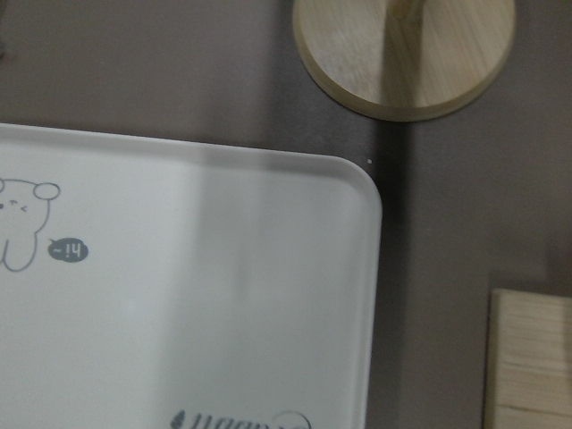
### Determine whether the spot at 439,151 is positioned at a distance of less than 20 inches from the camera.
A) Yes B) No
A

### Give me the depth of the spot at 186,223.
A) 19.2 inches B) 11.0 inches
B

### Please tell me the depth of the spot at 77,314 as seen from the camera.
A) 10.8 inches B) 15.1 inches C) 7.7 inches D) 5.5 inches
A

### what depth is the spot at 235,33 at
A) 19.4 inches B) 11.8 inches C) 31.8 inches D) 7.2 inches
B

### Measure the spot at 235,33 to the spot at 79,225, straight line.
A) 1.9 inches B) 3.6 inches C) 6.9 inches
C

